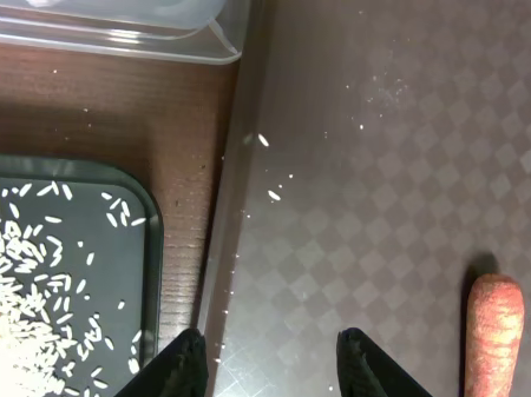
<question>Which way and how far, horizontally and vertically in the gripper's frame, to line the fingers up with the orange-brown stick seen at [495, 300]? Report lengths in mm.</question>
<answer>123 to the right and 61 down</answer>
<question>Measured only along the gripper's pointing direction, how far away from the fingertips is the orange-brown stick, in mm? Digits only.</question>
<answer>93</answer>
